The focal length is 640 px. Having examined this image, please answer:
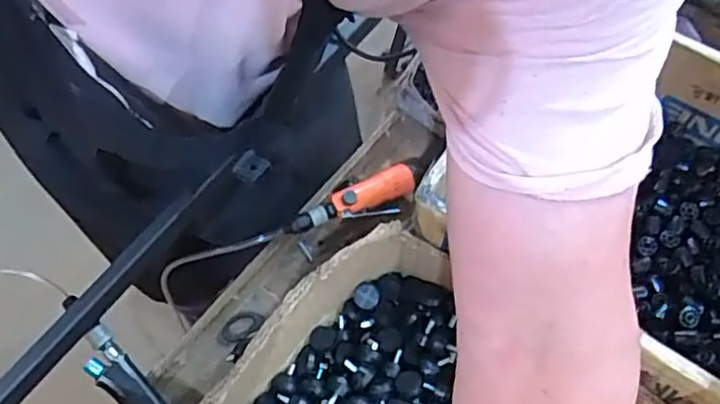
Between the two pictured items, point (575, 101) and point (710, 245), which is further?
point (710, 245)

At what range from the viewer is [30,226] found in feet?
5.892

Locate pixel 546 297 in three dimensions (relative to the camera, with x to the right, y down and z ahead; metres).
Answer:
(0.095, 0.048, 0.326)

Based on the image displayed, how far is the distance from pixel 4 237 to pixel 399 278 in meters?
1.434

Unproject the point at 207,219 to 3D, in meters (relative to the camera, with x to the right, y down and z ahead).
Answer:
(-0.176, 0.021, 0.740)

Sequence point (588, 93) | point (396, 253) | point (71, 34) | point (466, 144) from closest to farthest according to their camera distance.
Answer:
point (588, 93), point (466, 144), point (71, 34), point (396, 253)

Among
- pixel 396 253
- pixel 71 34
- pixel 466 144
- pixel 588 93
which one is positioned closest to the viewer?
pixel 588 93

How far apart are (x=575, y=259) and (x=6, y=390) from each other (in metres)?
0.441

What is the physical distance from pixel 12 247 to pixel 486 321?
5.714 ft

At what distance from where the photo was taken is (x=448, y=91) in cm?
32.6

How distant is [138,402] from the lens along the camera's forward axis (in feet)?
2.320

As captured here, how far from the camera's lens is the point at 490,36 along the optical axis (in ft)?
0.951

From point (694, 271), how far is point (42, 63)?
2.174 feet

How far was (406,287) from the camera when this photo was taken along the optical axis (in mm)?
711

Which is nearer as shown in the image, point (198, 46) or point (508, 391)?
point (508, 391)

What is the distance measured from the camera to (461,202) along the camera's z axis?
33.1 centimetres

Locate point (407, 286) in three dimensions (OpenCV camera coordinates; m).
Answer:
(0.053, 0.093, 0.711)

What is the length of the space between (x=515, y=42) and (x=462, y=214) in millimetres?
92

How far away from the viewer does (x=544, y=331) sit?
33.2 cm

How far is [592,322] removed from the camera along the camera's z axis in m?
0.329

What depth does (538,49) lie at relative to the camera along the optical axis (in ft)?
0.926

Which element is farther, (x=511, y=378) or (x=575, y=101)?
(x=511, y=378)

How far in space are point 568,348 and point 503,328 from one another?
3.3cm
